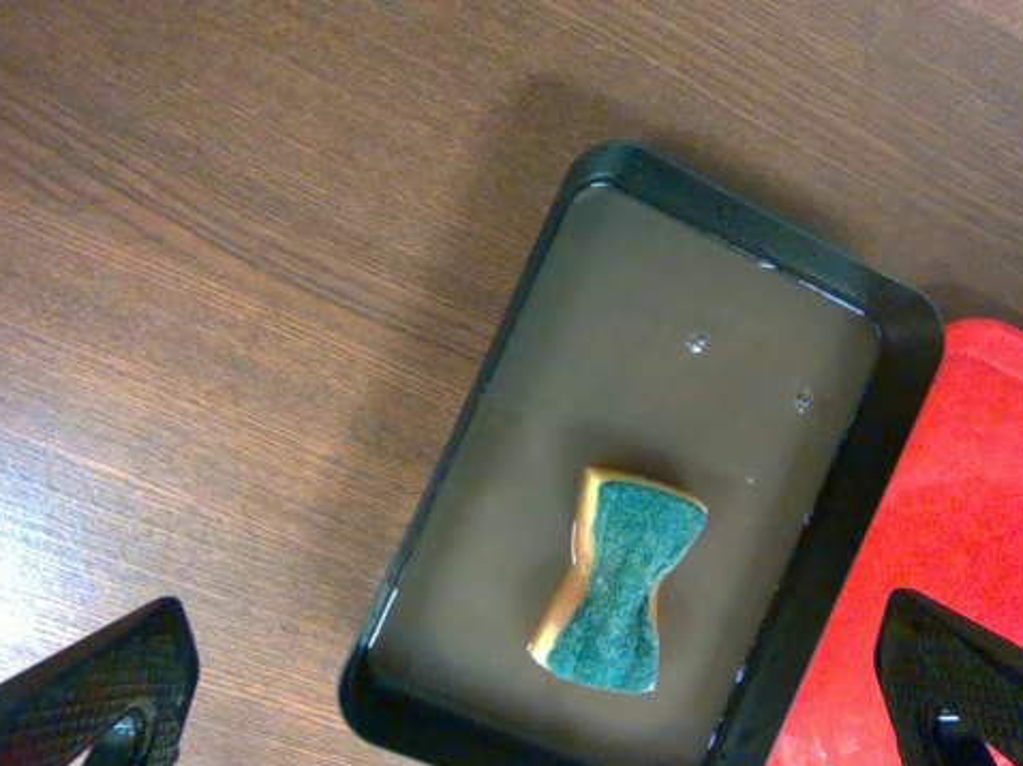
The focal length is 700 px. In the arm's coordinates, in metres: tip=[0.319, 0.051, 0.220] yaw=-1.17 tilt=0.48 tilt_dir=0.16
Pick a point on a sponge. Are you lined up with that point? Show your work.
Sponge: at (640, 516)
Spot straight below the gripper: (476, 463)
Gap right in the image ≈ 0.071 m
Gap up in the image ≈ -0.020 m
Image right, in the arm's axes = (cos(yaw), sin(yaw)) = (cos(-1.17), sin(-1.17)) = (0.390, -0.921)
Image up, in the arm's axes = (-sin(yaw), cos(yaw)) = (0.921, 0.390)
Move = gap right · image right + gap up · image up = 0.071 · (0.390, -0.921) + (-0.020) · (0.921, 0.390) = (0.009, -0.073) m
Target = tip + move = (0.319, 0.051) + (0.009, -0.073) = (0.328, -0.022) m
Length of the move = √(0.009² + (-0.073)²) = 0.074 m
Lined up (within 0.02 m)? 0.074 ≥ 0.02, so no
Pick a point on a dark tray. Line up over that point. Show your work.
Dark tray: at (422, 728)
Spot straight below the gripper: (476, 463)
Gap right in the image ≈ -0.022 m
Gap up in the image ≈ -0.117 m
Image right, in the arm's axes = (cos(yaw), sin(yaw)) = (cos(-1.17), sin(-1.17)) = (0.390, -0.921)
Image up, in the arm's axes = (-sin(yaw), cos(yaw)) = (0.921, 0.390)
Move = gap right · image right + gap up · image up = -0.022 · (0.390, -0.921) + (-0.117) · (0.921, 0.390) = (-0.116, -0.025) m
Target = tip + move = (0.319, 0.051) + (-0.116, -0.025) = (0.203, 0.026) m
Length of the move = √((-0.116)² + (-0.025)²) = 0.119 m
Lined up before moving (within 0.02 m)? 0.119 ≥ 0.02, so no
